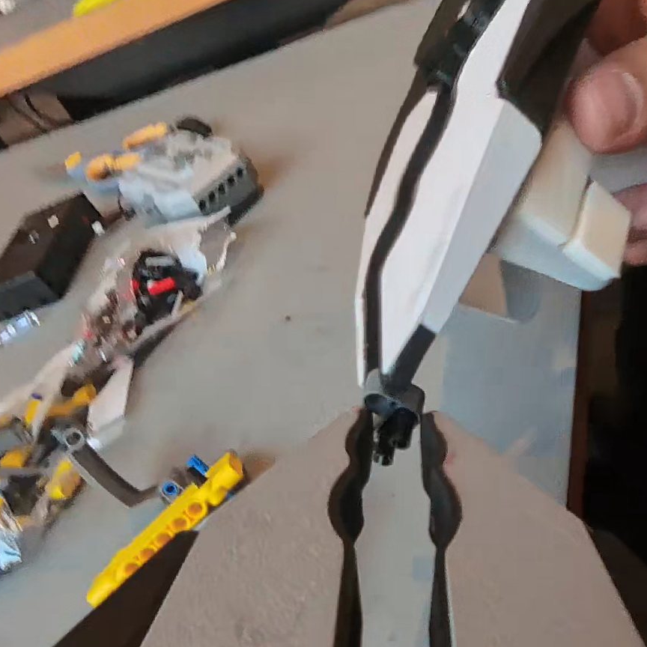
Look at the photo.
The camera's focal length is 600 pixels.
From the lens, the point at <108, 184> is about 0.560 meters away.
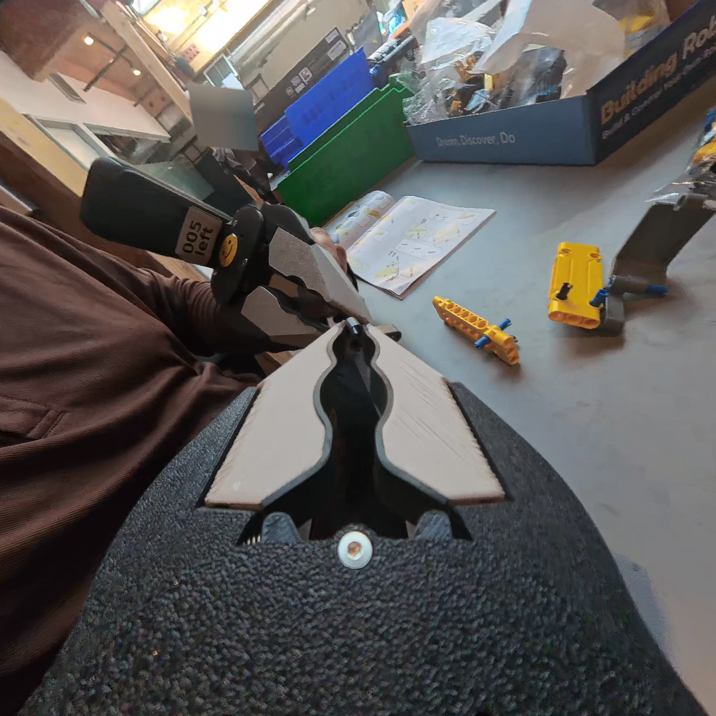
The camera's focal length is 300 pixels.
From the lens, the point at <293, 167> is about 0.702 meters away.
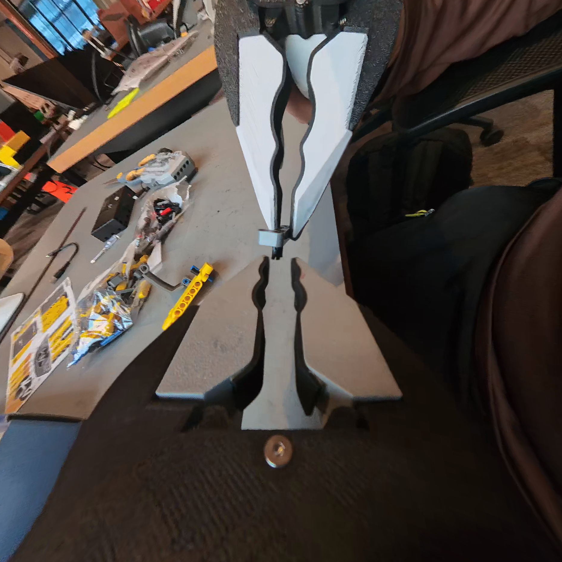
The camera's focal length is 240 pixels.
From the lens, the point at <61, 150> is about 0.672 meters away.
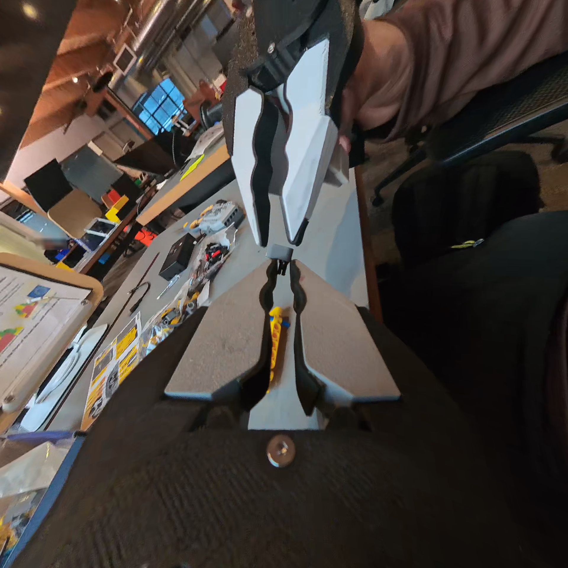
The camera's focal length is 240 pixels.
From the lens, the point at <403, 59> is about 0.170 meters away.
